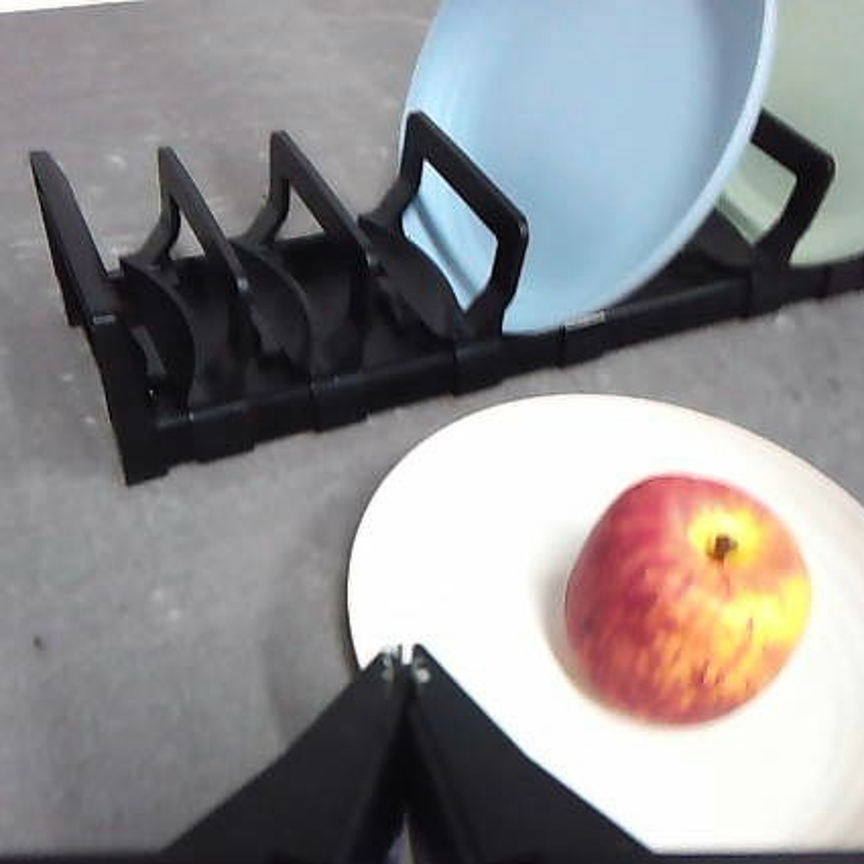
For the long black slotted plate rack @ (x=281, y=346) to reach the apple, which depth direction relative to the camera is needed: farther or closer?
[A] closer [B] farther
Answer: [A]
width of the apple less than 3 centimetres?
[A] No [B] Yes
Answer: [A]
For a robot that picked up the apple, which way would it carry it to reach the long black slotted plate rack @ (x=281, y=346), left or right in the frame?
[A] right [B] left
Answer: [B]
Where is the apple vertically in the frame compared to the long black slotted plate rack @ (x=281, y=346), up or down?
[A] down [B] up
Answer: [A]
